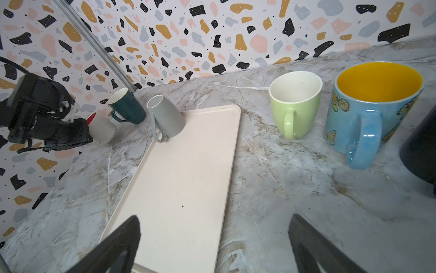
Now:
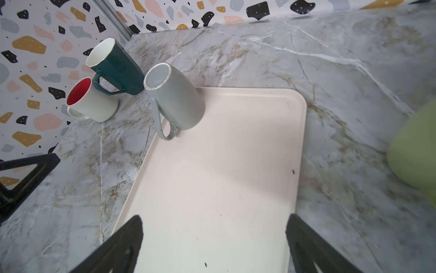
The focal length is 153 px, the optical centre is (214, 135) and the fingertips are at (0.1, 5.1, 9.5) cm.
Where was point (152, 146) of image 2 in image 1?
[149, 148]
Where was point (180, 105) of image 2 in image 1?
[168, 118]
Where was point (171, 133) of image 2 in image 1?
[163, 137]
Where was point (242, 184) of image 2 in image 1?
[206, 158]
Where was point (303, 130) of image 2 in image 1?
[238, 122]
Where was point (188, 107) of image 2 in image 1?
[174, 120]
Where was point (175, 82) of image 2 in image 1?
[165, 104]
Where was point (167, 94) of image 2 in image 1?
[160, 112]
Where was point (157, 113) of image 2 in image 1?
[154, 125]
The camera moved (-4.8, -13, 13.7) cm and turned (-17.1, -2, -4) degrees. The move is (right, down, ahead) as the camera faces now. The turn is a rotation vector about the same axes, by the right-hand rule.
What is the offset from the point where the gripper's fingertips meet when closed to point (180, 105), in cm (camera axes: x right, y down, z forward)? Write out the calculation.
Same point in image 1: (168, 118)
Lens distortion: small
Without the rotation = (168, 118) rotated by (17.1, 2, 4) degrees = (173, 66)
Parallax in y = 66 - 105 = -39 px
Pixels from centre = 66 - 135 = -69 px
Depth = (focal length * move down - pixels from centre * move ahead) / parallax = (153 * (-13) - (-69) * 13.7) / (-39) = (-1989 - (-945.3)) / (-39) = -1043.7 / (-39) = 26.8 cm
Right of the camera: about -6.0 cm
Down from the camera: about -4.9 cm
Offset = (right, down, depth) - fingertips = (-6.0, -4.9, 26.8) - (0.1, 5.1, 9.5) = (-6.1, -10.0, 17.3) cm
Is that point where the fingertips would close? no
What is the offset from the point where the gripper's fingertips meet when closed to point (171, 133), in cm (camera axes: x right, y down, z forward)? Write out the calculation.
Same point in image 1: (163, 137)
Lens distortion: small
Without the rotation = (163, 137) rotated by (17.1, 2, 4) degrees = (168, 87)
Parallax in y = 87 - 133 = -46 px
Pixels from centre = 87 - 135 = -48 px
Depth = (focal length * move down - pixels from centre * move ahead) / parallax = (153 * (-13) - (-48) * 13.7) / (-46) = (-1989 - (-657.6)) / (-46) = -1331.4 / (-46) = 28.9 cm
Right of the camera = (x - centre x) * depth / focal length = (171 - 214) * 28.9 / 153 = -8.1 cm
Down from the camera = (y - centre y) * depth / focal length = (133 - 135) * 28.9 / 153 = -0.4 cm
Offset = (right, down, depth) - fingertips = (-8.1, -0.4, 28.9) - (0.1, 5.1, 9.5) = (-8.2, -5.5, 19.4) cm
Is that point where the fingertips would close? no
